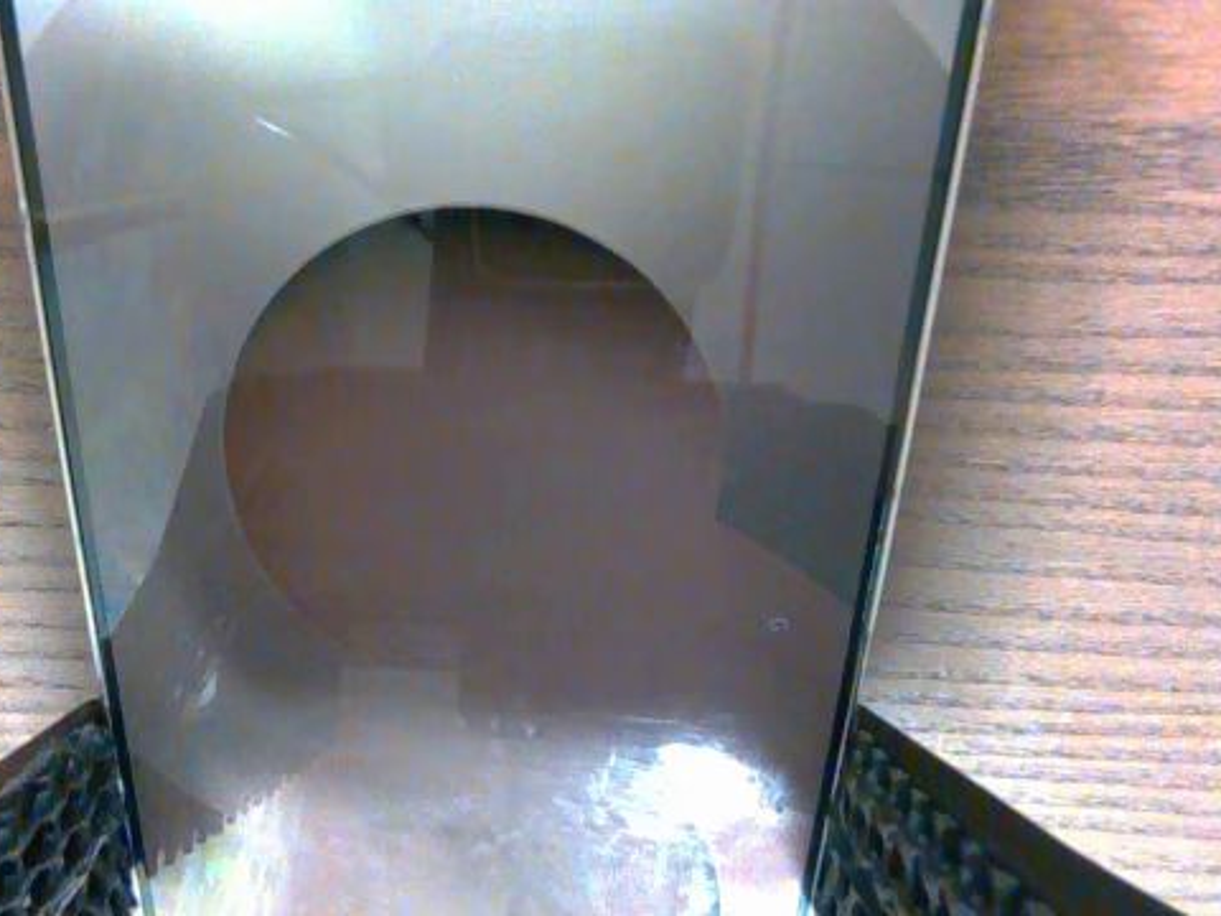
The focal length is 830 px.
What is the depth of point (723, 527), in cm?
8.2
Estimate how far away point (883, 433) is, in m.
0.080
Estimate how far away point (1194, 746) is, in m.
0.095
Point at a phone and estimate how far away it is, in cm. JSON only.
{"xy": [487, 255], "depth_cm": 7.4}
